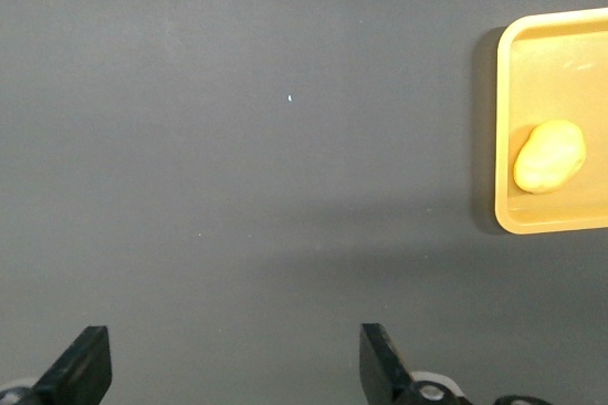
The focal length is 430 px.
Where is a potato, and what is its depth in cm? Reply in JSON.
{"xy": [549, 155], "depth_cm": 50.6}
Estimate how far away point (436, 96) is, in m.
0.534
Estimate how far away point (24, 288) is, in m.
0.603
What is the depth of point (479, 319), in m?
0.595
